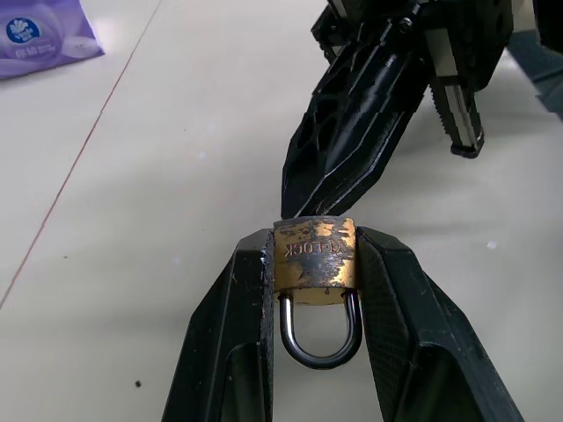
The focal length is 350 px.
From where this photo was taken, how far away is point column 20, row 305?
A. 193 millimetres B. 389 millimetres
A

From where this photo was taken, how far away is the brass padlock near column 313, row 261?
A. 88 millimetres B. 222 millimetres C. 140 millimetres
A

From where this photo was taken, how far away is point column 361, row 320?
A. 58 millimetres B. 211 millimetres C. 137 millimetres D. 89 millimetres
D

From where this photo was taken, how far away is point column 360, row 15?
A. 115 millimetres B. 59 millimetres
A

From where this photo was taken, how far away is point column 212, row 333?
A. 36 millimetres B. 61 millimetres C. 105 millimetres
B

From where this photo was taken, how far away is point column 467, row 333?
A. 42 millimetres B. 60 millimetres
B

